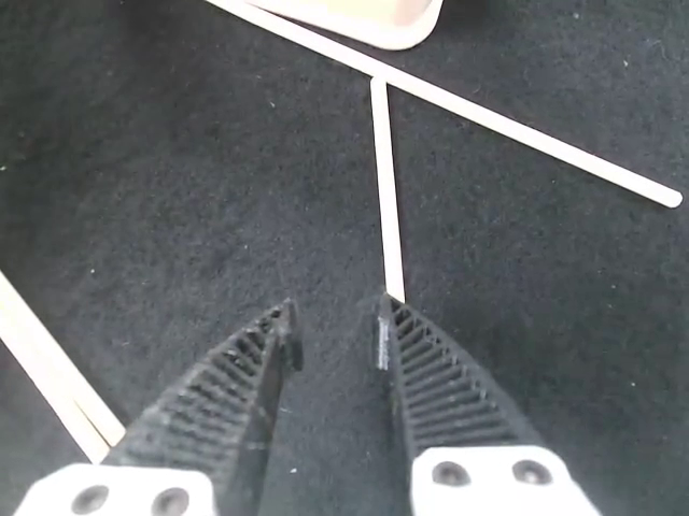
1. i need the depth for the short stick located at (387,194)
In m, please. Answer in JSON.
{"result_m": 0.180}
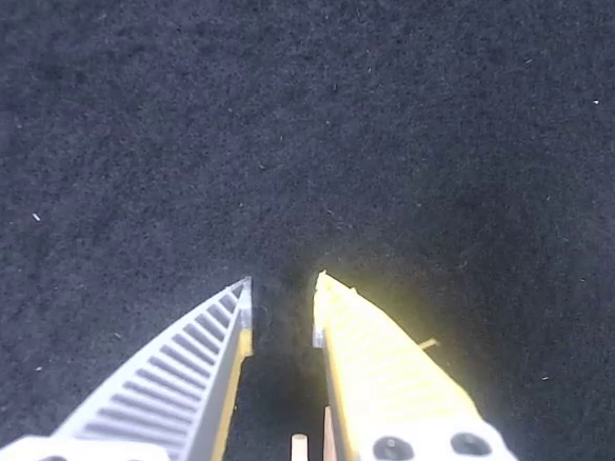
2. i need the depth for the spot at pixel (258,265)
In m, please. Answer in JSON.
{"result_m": 0.145}
